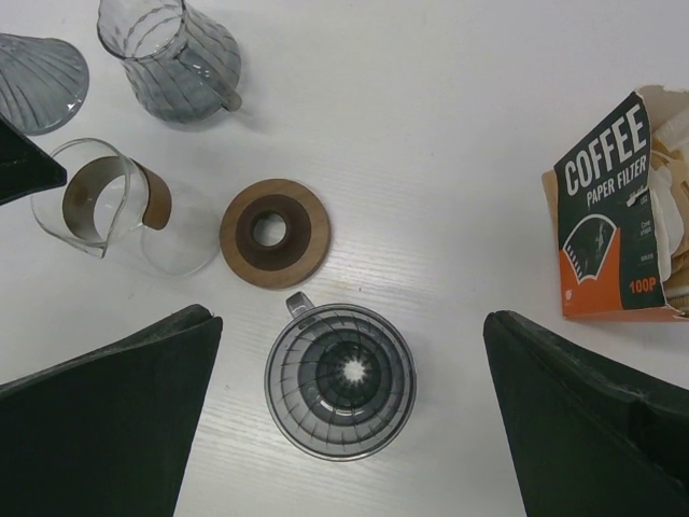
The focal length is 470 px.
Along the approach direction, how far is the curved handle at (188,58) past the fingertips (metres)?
The curved handle at (188,58) is 0.284 metres ahead.
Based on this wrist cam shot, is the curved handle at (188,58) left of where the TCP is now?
Yes
